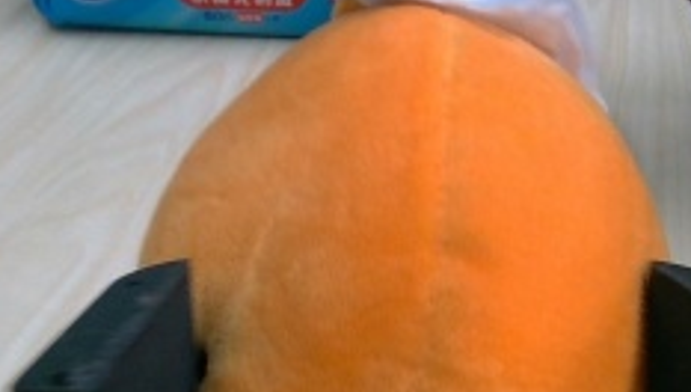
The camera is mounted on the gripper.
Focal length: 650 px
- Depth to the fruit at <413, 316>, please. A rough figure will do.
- ~8 centimeters
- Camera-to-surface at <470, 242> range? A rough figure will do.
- ~8 centimeters
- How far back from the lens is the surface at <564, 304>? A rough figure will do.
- ~8 centimeters
